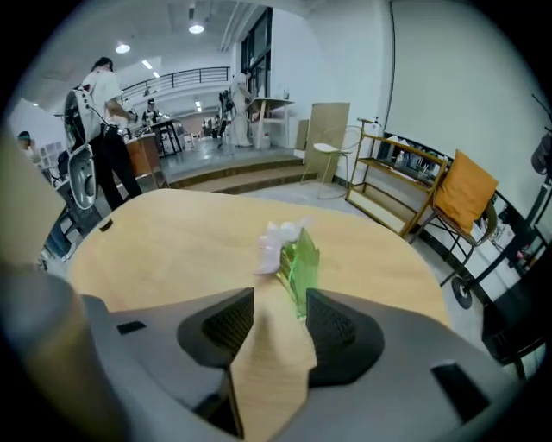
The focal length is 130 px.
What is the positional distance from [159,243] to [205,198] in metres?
0.174

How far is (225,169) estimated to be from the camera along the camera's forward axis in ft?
4.570

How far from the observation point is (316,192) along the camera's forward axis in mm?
1389

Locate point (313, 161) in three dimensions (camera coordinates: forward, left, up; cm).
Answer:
(172.5, -49.4, 89.3)

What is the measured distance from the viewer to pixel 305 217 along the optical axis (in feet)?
0.907

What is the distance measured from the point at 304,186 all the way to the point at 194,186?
1260 millimetres

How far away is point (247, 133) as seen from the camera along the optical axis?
6.958ft

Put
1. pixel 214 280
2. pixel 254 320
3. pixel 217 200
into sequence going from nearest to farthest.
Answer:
1. pixel 254 320
2. pixel 214 280
3. pixel 217 200

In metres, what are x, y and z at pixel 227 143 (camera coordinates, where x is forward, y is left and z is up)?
(2.447, 1.122, 1.745)

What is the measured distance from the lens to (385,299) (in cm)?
13.8

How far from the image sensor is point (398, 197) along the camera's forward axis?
972 millimetres

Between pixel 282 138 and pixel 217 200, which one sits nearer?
pixel 217 200

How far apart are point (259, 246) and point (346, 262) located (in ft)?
0.474

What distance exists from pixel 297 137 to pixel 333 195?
1.255 metres

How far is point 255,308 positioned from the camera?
0.459 feet

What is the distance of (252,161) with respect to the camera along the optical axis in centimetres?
158.1
